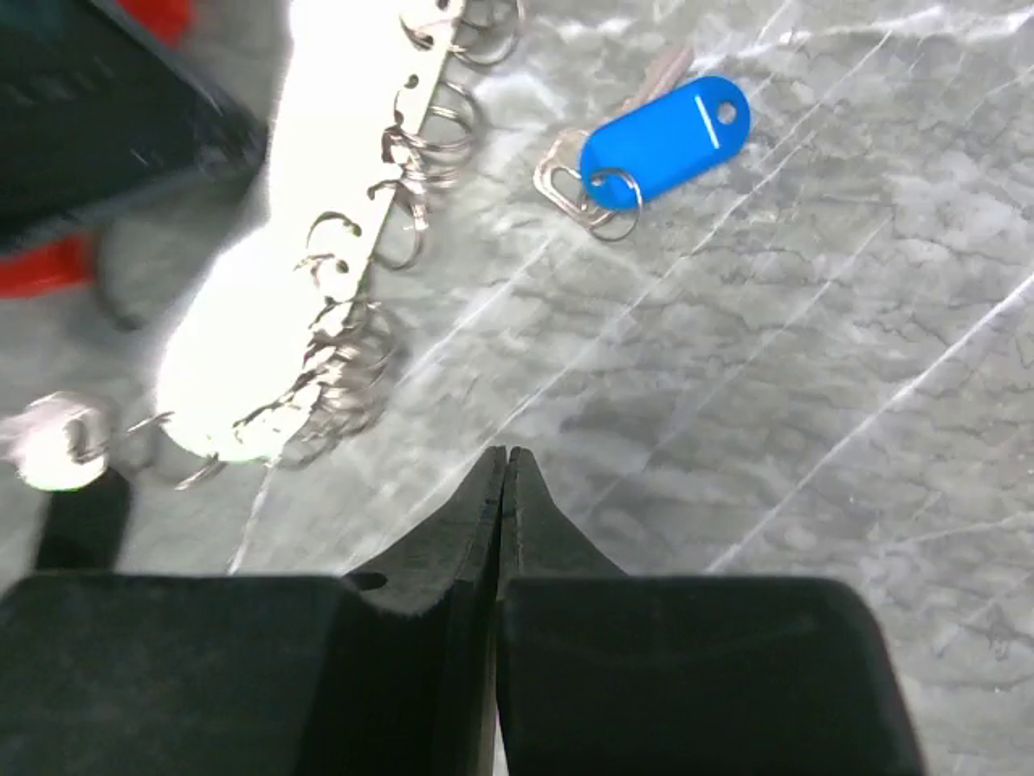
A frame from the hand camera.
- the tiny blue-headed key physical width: 0.9 inches
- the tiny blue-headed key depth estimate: 6.5 inches
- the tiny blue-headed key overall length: 1.9 inches
